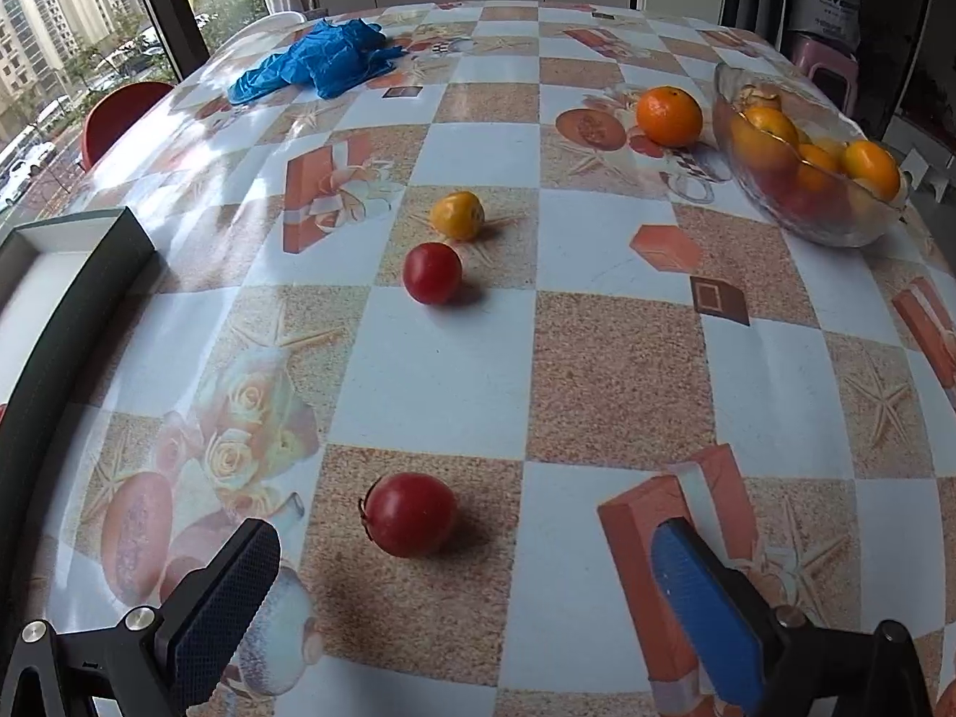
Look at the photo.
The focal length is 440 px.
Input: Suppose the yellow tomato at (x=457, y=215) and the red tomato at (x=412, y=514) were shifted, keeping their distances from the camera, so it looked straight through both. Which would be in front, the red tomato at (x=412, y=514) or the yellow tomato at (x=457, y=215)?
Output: The red tomato.
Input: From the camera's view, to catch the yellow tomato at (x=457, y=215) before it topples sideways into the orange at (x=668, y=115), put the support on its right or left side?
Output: Right.
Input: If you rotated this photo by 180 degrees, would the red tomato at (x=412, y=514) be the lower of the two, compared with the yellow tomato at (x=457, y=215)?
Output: No.
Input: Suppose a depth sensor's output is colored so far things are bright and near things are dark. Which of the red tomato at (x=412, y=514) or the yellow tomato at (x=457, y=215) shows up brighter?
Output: The yellow tomato.
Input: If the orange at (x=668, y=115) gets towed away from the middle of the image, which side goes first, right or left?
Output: Right.
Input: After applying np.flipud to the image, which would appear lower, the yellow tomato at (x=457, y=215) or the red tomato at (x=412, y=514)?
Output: The yellow tomato.
